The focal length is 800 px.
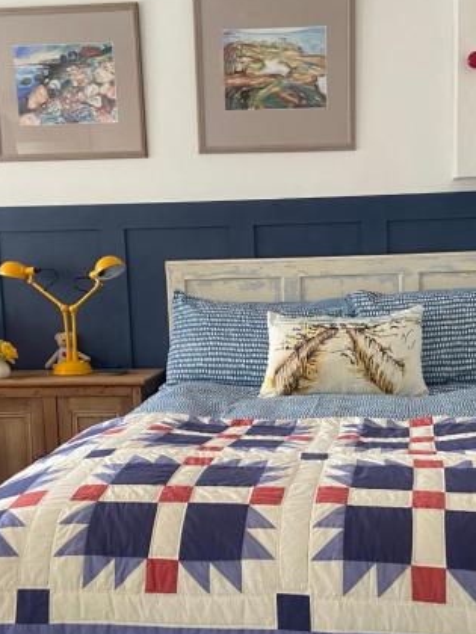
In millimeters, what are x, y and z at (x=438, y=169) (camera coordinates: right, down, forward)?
(838, -612, 3337)

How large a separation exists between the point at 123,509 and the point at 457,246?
2196 mm

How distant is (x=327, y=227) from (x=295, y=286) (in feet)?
0.93

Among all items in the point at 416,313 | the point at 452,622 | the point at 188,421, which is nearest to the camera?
the point at 452,622

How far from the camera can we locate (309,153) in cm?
343

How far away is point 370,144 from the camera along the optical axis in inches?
133

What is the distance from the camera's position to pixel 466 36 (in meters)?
3.11

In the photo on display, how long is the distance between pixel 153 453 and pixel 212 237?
179 cm

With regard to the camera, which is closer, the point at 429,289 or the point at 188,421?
the point at 188,421

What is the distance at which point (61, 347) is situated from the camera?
11.7ft

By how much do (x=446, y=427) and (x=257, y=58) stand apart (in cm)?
199

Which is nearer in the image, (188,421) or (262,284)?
(188,421)

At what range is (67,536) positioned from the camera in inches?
61.6

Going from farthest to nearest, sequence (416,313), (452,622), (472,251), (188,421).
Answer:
1. (472,251)
2. (416,313)
3. (188,421)
4. (452,622)

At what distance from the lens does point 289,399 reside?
2.55 metres

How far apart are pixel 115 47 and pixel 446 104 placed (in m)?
1.40

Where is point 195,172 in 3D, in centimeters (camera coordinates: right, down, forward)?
(-18, -61, 353)

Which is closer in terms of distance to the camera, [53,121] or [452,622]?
[452,622]

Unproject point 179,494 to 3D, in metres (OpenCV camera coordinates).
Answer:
(-0.12, 0.36, 1.62)

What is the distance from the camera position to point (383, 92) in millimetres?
3356

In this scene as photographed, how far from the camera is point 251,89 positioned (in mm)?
3432

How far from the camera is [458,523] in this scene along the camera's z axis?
1464 millimetres

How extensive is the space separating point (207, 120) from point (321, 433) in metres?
1.84
